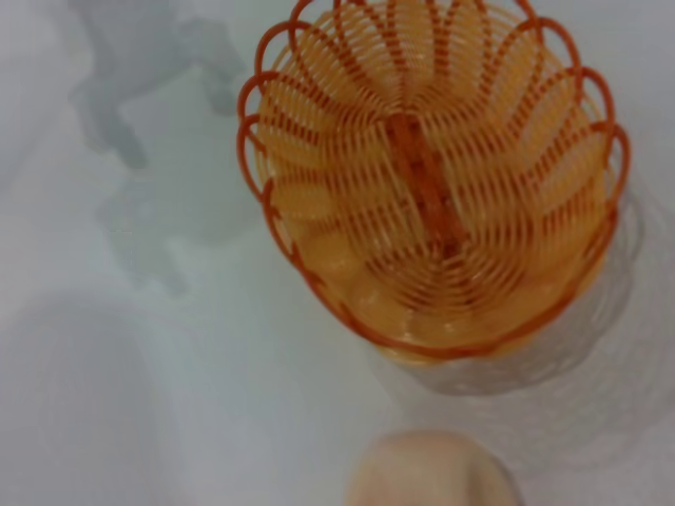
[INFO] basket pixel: 427,200
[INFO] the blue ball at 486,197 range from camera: no blue ball in this image
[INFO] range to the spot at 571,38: 322 mm
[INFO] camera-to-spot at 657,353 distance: 249 mm
